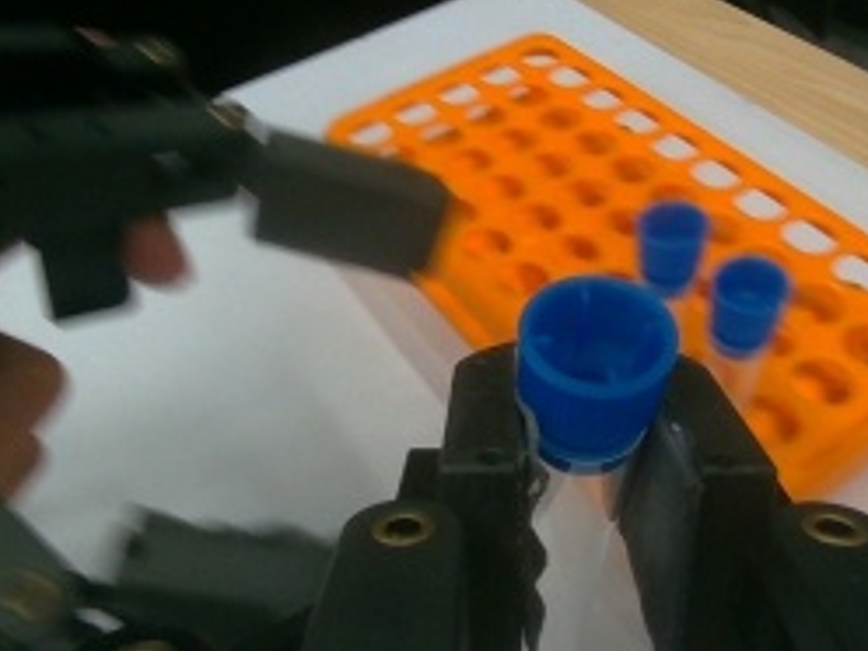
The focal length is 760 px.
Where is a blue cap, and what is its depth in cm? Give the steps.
Position in the image: (750, 288)
Edges: (750, 257), (750, 351)
Size in the image = 351 - 257 = 94 px
Physical size ≈ 2.0 cm
Distance from the camera = focal length · physical size / size in the image = 760 · 2.0 / 94 = 16.2 cm
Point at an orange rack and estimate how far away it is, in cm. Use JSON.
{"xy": [554, 148], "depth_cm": 30.2}
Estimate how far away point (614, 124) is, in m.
0.310
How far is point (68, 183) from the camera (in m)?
0.132
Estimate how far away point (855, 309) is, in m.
0.239
